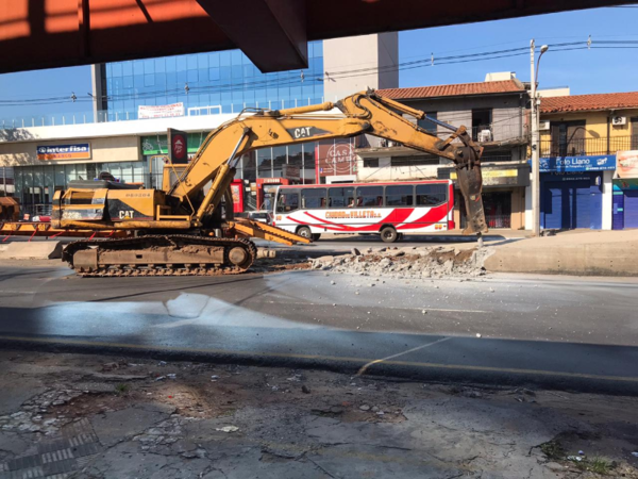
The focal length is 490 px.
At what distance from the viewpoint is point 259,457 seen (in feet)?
11.4

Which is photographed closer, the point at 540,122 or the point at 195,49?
the point at 195,49

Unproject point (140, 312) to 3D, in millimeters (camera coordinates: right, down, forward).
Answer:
(-3178, 1300, 8773)

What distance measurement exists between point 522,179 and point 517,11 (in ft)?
89.7

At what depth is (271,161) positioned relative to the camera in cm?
3812

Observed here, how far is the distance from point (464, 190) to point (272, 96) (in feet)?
119

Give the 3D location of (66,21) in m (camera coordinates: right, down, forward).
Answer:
(-3.61, -3.11, 7.02)

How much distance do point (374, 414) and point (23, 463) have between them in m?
2.69

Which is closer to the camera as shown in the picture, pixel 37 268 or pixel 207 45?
pixel 207 45

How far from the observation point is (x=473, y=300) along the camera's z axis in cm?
934

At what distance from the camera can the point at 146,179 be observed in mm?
40062

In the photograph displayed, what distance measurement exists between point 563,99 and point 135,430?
35.3 metres

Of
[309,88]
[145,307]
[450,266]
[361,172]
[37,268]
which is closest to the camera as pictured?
[145,307]

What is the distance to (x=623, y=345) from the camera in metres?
6.51

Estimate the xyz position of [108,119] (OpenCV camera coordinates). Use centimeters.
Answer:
(-1703, -970, 3988)

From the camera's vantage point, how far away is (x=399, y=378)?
5348mm

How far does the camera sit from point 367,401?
4.62 meters

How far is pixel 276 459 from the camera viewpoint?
136 inches

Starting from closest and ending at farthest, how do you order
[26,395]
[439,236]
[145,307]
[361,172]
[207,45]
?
[26,395] → [207,45] → [145,307] → [439,236] → [361,172]

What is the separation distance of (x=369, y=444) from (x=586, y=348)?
4103mm

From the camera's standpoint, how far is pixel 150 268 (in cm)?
1345

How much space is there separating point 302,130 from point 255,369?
9171 millimetres
